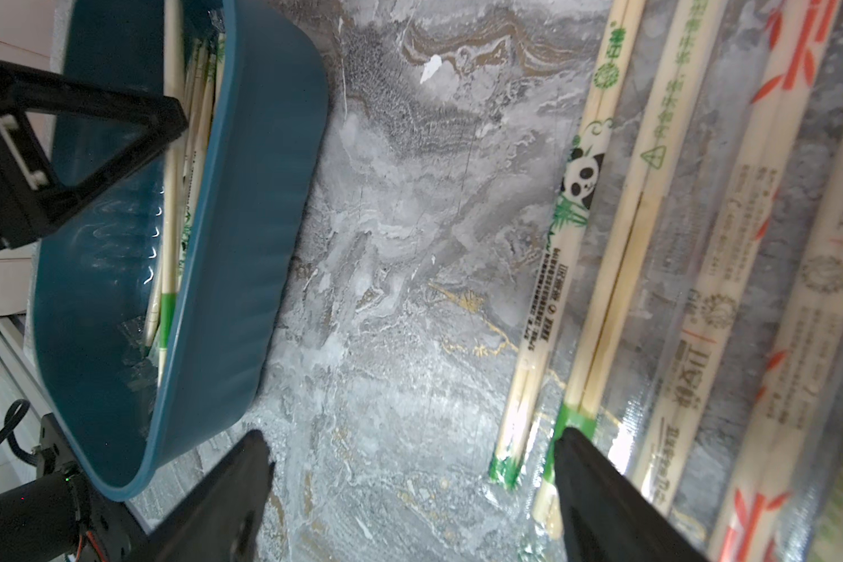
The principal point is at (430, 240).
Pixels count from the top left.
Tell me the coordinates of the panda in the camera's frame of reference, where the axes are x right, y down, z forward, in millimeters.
(57, -21, 131)
